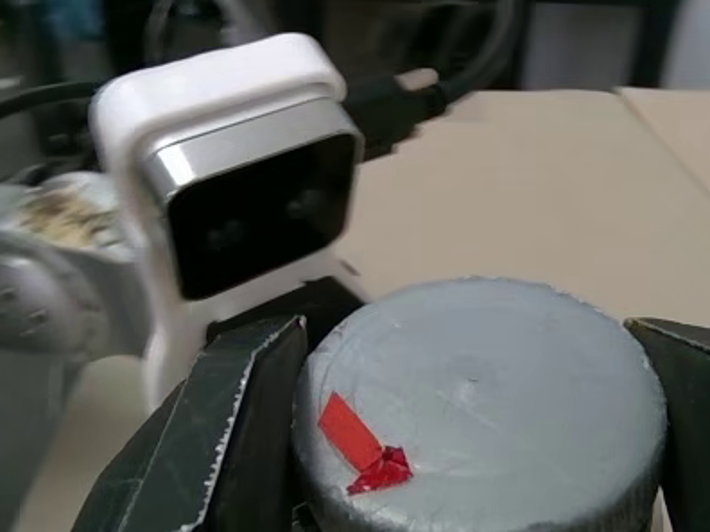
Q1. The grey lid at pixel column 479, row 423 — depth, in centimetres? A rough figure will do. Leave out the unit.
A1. 8

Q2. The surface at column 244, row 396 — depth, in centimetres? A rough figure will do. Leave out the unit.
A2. 7

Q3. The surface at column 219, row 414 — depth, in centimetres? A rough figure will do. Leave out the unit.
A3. 7

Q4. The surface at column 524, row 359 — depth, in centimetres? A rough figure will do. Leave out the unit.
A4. 9

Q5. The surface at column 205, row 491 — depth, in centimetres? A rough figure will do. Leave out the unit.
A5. 6

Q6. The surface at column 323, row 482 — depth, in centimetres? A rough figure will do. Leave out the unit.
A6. 8

